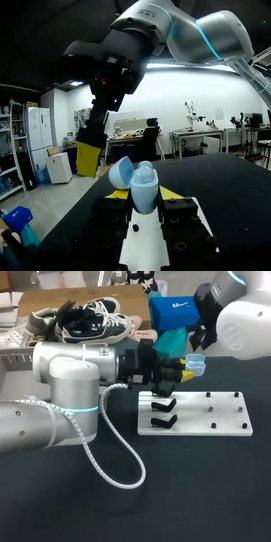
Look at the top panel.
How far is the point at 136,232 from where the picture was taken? 16.8 cm or so.
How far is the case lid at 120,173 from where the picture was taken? 9.0 cm or so.
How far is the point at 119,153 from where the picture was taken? 262.8 cm or so.
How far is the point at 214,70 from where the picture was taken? 260.0 cm or so.
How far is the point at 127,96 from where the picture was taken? 310.9 cm or so.
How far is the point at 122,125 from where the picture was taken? 312.7 cm or so.
